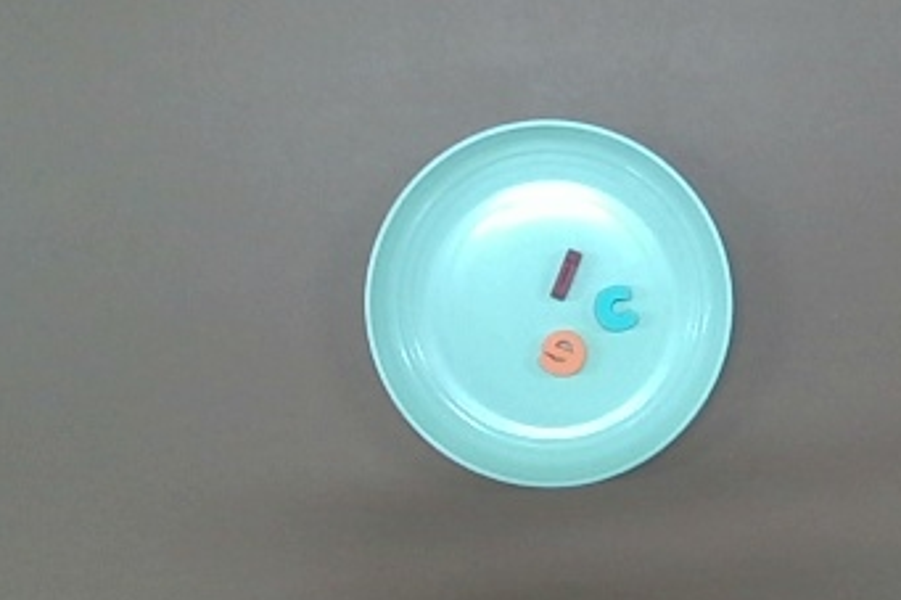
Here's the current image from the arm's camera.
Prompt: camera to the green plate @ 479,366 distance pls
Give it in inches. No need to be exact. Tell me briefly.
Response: The camera is separated from the green plate @ 479,366 by 23 inches.

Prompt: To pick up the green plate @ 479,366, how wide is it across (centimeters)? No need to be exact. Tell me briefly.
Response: The width of the green plate @ 479,366 is 20 centimeters.

